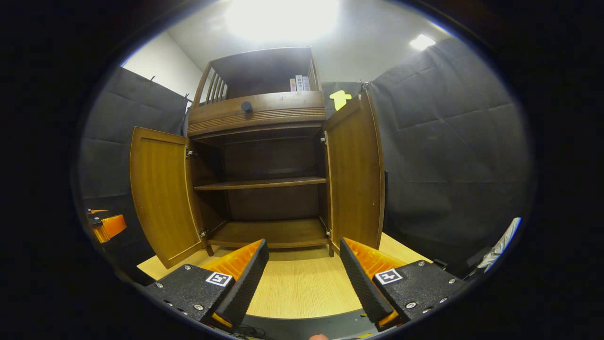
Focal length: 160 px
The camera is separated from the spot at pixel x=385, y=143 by 93 cm.
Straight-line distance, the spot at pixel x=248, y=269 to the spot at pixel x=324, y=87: 150 cm.
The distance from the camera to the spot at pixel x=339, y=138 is 41 cm.
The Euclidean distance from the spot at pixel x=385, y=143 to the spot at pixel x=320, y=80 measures 68 cm.
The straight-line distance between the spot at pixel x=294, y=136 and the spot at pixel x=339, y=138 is 36 cm.
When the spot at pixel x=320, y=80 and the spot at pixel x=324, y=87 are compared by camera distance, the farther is the spot at pixel x=324, y=87.
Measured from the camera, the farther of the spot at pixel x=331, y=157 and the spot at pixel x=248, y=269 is the spot at pixel x=331, y=157.
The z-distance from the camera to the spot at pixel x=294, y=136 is 73 cm.
